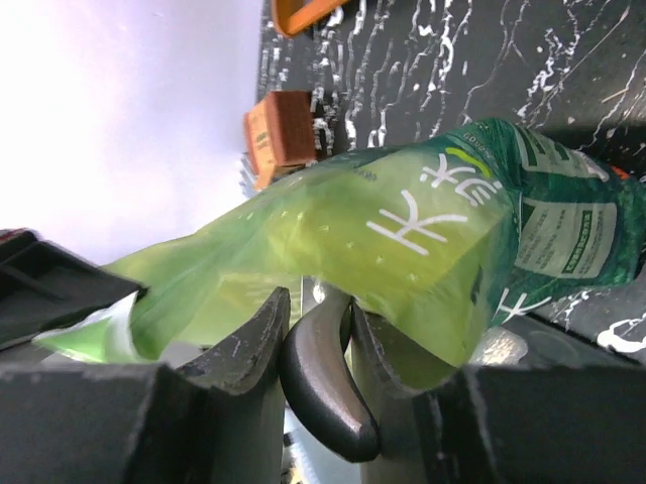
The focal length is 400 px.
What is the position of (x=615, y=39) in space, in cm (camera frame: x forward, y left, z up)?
(23.1, -17.0, 12.2)

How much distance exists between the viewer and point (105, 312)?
0.629 feet

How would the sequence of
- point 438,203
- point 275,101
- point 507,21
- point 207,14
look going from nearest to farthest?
point 438,203 < point 507,21 < point 275,101 < point 207,14

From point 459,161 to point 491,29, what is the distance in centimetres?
19.0

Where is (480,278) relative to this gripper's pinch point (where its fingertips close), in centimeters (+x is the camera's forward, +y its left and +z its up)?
(0.4, -6.1, 0.7)

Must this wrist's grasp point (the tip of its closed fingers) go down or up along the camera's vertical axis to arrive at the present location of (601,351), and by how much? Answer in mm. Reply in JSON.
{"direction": "down", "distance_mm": 52}

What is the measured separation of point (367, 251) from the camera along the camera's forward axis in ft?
0.493

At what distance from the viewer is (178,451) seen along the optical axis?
42 millimetres

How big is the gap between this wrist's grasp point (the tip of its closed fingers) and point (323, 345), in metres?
0.047

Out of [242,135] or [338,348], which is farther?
[242,135]

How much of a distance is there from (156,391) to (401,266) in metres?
0.118

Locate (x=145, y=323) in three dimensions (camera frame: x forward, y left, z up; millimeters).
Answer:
(190, 87, -37)

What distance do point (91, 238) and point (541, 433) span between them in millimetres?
929

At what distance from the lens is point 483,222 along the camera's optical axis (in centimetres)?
15.7

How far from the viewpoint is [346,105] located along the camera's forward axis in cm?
48.4

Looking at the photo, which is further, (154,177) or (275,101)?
(154,177)

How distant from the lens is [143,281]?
20.6 centimetres

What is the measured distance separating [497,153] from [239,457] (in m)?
0.176

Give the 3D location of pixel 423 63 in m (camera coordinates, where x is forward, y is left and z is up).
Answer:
(0.363, -0.089, 0.169)

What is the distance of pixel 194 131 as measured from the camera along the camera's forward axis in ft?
2.513

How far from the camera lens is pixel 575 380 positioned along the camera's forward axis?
33mm

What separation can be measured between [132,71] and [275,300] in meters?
0.683

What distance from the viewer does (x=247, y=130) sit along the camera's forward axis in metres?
0.640

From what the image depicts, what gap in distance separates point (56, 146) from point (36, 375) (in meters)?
0.796

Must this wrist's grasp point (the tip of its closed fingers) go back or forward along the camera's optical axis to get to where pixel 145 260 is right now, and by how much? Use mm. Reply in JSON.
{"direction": "forward", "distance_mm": 70}

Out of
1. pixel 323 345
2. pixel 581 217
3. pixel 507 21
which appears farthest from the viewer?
pixel 507 21

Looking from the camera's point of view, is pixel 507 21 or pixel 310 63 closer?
pixel 507 21
